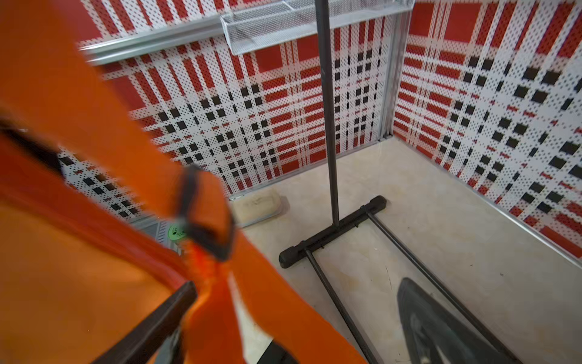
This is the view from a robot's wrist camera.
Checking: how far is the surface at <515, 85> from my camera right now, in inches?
17 inches.
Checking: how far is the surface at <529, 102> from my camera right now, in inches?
16 inches.
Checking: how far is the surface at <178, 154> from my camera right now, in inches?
23 inches.
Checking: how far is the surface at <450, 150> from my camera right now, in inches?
24 inches.
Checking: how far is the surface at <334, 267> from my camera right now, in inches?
18 inches.
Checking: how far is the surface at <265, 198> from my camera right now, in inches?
23 inches.
